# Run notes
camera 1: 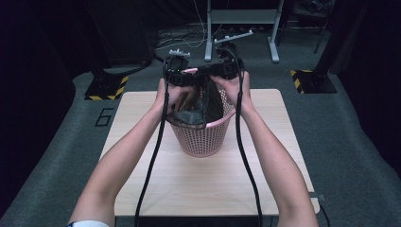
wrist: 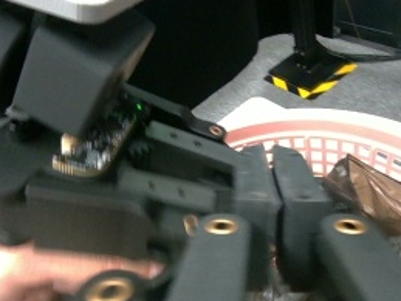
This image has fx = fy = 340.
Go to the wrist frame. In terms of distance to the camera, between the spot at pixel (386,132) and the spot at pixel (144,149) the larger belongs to the spot at pixel (386,132).
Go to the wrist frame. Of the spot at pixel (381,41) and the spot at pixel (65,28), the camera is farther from the spot at pixel (381,41).
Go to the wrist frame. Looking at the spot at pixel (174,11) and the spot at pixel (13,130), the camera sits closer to the spot at pixel (13,130).
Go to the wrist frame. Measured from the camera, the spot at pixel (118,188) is 89 mm away.
